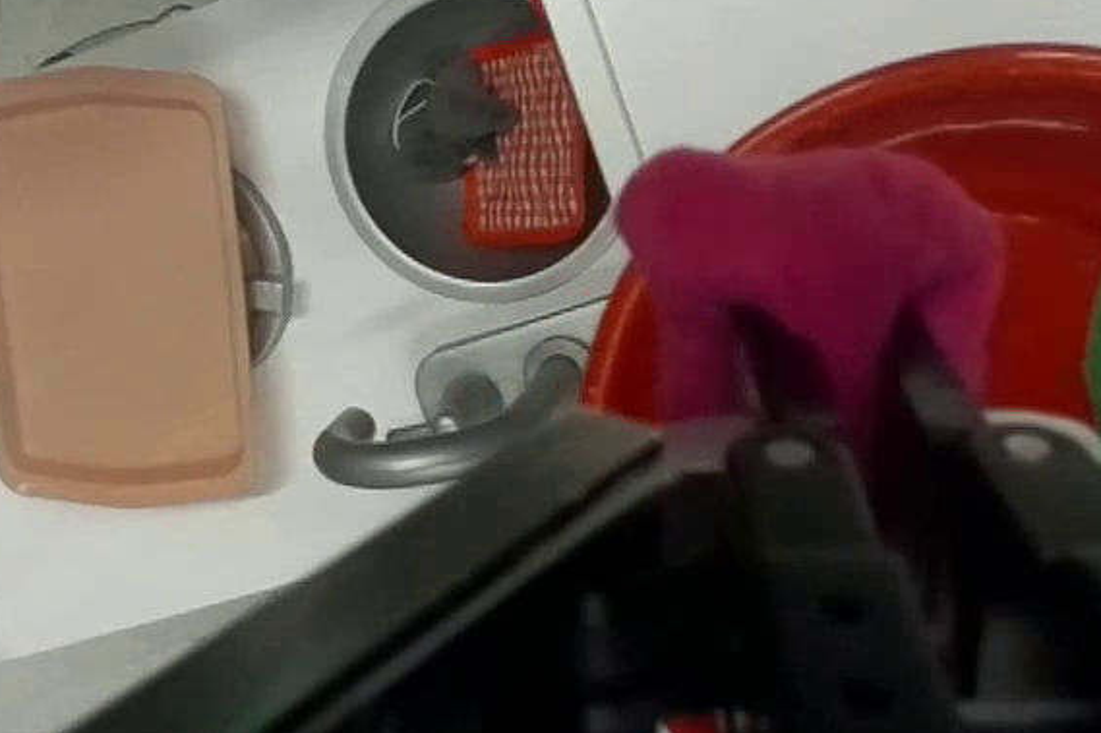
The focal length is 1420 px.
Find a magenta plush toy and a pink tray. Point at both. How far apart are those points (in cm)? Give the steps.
Magenta plush toy: pixel (823, 233), depth ≈ 17.3 cm
Pink tray: pixel (117, 289), depth ≈ 73.3 cm
Gap in the image plane ≈ 27.2 cm
Depth gap = 73.3 - 17.3 = 56.0 cm
Straight-line distance = √(gap in the image plane² + depth gap²) = √(27.2² + 56.0²) = 62.3 cm
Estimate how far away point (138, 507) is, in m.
0.755
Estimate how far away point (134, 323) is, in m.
0.734
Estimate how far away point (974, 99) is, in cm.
25.2
